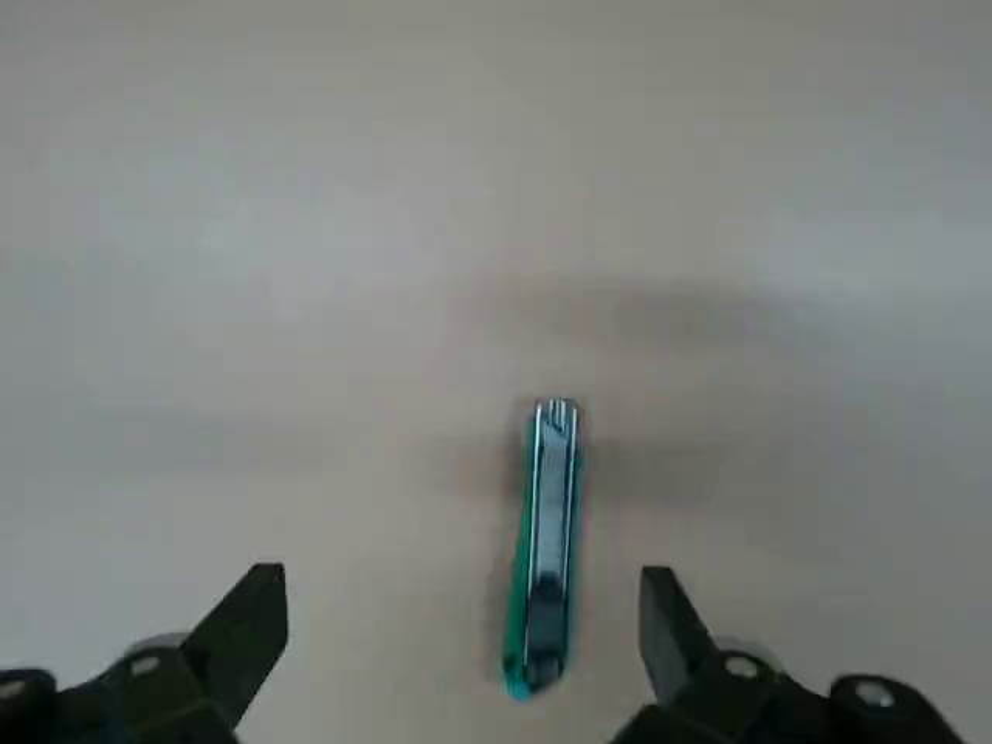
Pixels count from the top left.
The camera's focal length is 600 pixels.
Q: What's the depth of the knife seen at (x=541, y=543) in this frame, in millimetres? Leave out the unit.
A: 324
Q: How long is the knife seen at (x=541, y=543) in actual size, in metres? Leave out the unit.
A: 0.171
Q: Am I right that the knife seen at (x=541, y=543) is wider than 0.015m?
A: yes
